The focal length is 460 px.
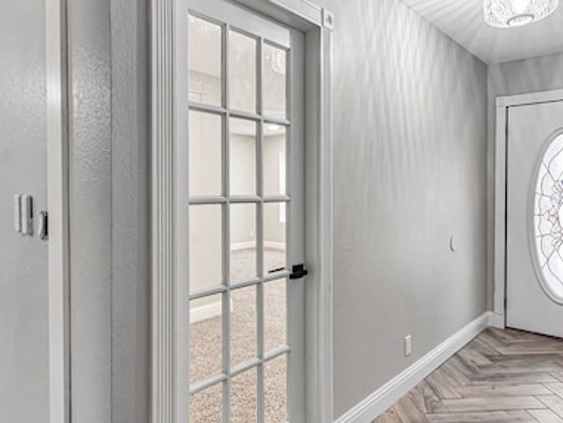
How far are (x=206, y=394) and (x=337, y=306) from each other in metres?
0.78

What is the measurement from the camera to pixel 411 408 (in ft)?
8.71

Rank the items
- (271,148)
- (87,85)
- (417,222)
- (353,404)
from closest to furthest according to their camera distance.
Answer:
(87,85), (271,148), (353,404), (417,222)

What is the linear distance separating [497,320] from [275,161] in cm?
304

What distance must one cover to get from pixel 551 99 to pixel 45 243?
12.4 feet

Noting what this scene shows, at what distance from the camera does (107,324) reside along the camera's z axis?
1401 millimetres

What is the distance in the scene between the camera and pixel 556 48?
11.3 ft

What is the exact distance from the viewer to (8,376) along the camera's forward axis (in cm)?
212

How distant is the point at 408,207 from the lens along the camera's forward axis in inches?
112

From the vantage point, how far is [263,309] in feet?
6.52

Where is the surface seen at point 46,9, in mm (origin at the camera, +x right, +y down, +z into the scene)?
(-773, -670, 1537)

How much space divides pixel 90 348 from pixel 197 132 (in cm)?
79

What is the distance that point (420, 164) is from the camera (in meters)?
2.96

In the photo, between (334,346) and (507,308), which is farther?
(507,308)

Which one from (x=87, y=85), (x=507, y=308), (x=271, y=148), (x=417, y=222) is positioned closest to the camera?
(x=87, y=85)

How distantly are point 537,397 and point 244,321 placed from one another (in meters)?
2.02

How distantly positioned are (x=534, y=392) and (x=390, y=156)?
68.0 inches

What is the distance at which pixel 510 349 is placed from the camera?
350cm

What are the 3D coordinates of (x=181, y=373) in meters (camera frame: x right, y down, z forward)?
(-0.33, 0.54, 1.59)

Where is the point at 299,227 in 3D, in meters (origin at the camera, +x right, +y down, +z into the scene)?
(0.09, 0.07, 2.13)

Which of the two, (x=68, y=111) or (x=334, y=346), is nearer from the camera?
(x=68, y=111)

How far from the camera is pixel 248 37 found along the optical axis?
6.13ft

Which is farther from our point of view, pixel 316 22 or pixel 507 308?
pixel 507 308
